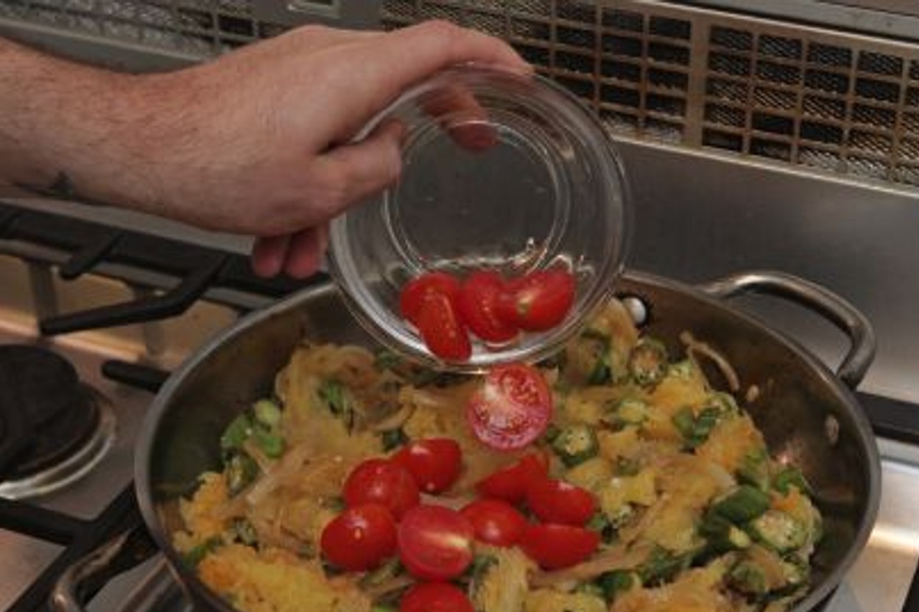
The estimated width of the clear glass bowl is 11.7 cm.
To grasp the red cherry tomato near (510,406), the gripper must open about 3.0 cm.
